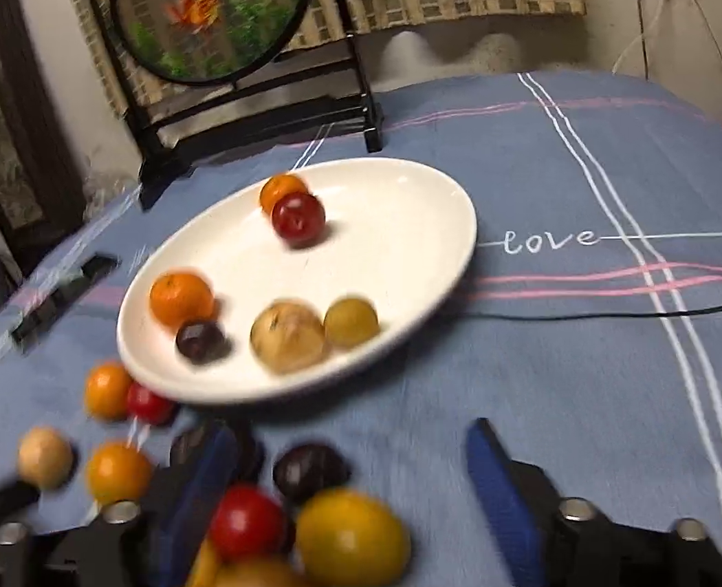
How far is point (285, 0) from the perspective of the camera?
434 millimetres

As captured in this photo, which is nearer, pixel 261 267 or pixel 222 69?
pixel 261 267

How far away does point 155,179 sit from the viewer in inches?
22.57

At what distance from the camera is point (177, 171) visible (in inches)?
24.38

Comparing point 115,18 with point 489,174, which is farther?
point 115,18

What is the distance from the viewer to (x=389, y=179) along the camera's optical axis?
0.335 m

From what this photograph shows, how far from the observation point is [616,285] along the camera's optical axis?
0.687ft

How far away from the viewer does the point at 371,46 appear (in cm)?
101.4

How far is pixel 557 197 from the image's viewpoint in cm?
29.1

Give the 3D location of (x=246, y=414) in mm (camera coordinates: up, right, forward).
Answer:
(-64, -60, 211)

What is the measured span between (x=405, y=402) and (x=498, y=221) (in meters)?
0.162

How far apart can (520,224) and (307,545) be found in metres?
0.241

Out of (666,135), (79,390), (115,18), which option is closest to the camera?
(79,390)

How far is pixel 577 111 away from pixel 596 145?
0.329 ft

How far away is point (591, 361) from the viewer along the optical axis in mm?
179

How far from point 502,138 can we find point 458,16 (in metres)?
0.714

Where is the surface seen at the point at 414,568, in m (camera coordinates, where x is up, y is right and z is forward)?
(-0.100, 0.020, 0.131)

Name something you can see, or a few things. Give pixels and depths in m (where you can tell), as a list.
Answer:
- black cable (673, 314)
- white plate (427, 228): 0.286 m
